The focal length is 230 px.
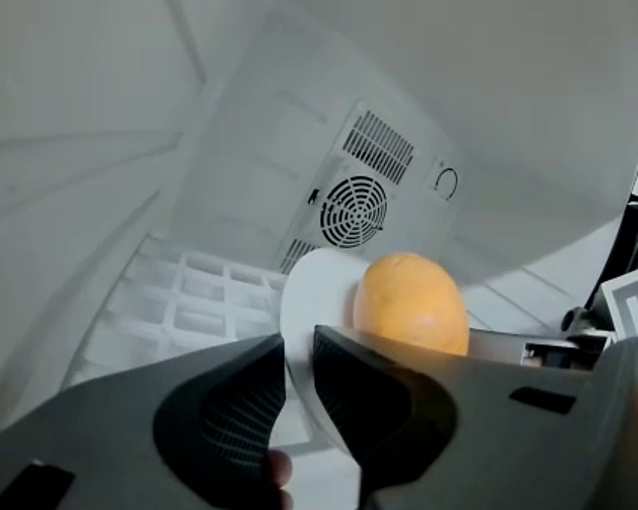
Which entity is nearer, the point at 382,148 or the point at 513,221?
the point at 382,148

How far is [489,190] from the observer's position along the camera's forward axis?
0.269 m

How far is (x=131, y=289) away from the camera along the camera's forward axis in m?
0.106

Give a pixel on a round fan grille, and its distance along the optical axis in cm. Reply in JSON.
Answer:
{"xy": [351, 211], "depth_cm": 22.2}

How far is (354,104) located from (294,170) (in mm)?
86

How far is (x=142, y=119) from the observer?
2.20 inches

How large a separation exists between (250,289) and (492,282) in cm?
28.2

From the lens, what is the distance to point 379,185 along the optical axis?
0.743ft

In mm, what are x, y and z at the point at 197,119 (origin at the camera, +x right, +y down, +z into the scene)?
(-89, -97, 133)

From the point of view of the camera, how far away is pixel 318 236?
0.766 ft

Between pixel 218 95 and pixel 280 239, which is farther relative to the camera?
pixel 280 239

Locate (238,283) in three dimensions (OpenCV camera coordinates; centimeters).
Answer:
(-6.3, 2.4, 17.4)

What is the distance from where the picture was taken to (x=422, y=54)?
12.7 centimetres

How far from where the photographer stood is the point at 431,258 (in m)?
0.323

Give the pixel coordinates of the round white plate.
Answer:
(316, 283)

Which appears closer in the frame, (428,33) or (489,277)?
(428,33)

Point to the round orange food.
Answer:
[411, 301]

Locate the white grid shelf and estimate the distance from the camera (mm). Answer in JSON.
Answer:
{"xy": [190, 292], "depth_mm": 135}

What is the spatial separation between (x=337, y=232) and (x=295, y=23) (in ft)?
0.648

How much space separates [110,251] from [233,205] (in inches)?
4.78

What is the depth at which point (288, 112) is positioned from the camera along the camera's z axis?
0.165 m
